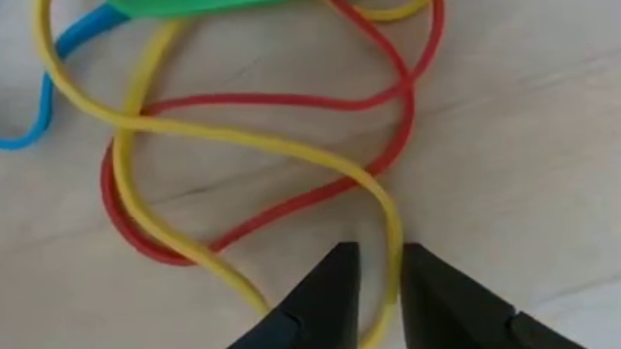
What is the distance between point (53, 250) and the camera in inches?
4.00

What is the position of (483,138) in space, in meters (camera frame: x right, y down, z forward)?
(0.031, -0.006, 0.088)

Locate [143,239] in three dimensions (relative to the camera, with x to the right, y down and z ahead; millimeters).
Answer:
(-33, 13, 98)

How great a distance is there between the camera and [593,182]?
0.09 m

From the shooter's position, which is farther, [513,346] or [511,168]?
[511,168]

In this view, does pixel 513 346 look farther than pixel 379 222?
No

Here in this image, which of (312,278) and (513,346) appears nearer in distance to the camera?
(513,346)

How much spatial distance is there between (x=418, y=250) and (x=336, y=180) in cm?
2.1

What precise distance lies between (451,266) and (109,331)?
0.07 m

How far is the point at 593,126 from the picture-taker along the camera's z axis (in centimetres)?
8.6

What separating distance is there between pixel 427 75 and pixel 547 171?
2.8cm

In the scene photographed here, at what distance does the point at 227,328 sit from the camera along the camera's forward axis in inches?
4.09

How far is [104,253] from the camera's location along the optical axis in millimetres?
101

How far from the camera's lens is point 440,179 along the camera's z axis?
0.09 metres

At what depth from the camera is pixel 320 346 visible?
0.206ft

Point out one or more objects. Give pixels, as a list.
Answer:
- red band [278, 100]

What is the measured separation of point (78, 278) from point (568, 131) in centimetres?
9.8

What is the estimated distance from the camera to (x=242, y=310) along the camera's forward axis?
0.336 ft
